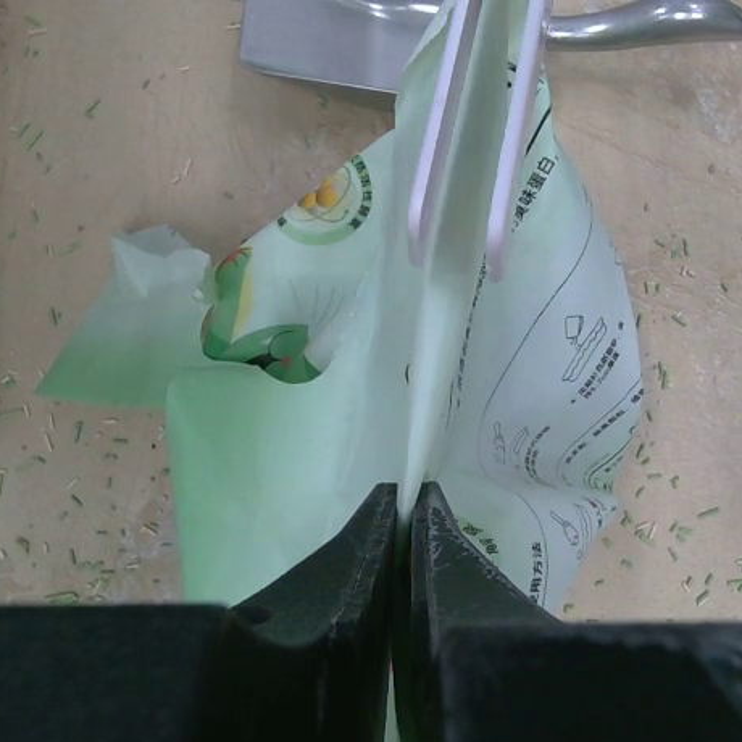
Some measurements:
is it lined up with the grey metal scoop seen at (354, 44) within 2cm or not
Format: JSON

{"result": false}

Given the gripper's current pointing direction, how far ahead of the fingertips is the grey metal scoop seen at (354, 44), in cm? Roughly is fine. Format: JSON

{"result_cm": 25}

